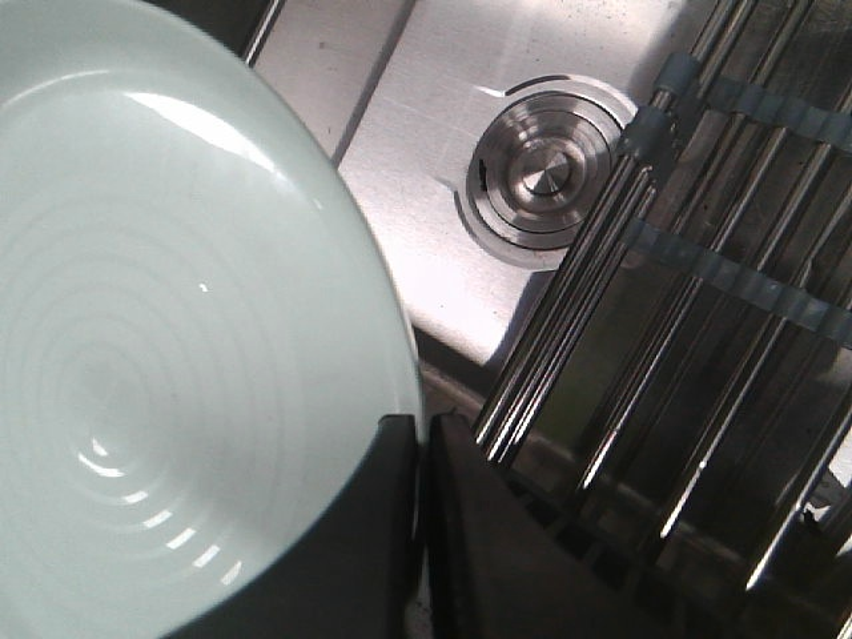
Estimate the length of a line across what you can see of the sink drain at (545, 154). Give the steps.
Actual size ≈ 13.6 cm
Opposite edges: (492, 252), (585, 81)
Size in pixels = √((585 - 492)² + (252 - 81)²) = 195 px
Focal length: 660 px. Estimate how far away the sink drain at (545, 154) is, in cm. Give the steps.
Distance = focal length × actual size / size in pixels = 660 × 13.6 / 195 = 46.0 cm
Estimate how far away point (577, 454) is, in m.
0.441
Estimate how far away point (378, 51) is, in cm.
51.9
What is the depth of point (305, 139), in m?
0.128
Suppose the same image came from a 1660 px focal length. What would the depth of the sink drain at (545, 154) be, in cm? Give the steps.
Distance = focal length × actual size / size in pixels = 1660 × 13.6 / 195 = 115.8 cm
